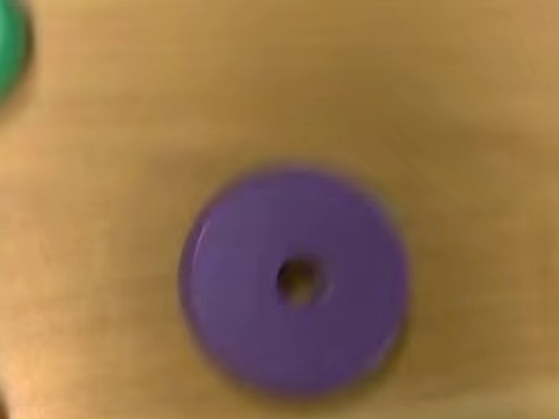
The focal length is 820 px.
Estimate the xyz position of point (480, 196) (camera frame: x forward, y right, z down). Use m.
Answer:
(0.305, 0.074, -0.004)

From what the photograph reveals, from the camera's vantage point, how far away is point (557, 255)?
0.31m

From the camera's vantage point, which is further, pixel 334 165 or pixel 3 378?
pixel 334 165

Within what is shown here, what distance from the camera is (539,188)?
0.31 m

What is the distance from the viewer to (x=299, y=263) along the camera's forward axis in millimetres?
279

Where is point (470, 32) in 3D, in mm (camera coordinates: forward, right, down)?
(315, 71, -65)

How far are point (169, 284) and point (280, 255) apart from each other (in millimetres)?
40

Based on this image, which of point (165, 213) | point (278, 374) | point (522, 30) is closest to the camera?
point (278, 374)

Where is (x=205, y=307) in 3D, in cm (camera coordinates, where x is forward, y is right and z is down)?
(25.7, -2.4, 3.1)

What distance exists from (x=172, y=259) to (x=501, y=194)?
12.4 cm

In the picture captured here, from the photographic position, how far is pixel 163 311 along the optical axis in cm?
27.3

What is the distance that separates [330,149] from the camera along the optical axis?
0.970 feet

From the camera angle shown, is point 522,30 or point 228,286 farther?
point 522,30

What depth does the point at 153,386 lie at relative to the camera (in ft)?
0.88

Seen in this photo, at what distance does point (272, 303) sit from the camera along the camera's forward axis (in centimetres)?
26.1

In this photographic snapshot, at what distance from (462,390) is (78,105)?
167 mm

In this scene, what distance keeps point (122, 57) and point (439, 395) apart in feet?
0.53

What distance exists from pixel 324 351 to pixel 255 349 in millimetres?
23

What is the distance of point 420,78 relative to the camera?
1.010 feet

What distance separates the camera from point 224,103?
290mm

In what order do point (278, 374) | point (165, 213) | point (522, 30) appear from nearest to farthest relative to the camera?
point (278, 374) < point (165, 213) < point (522, 30)
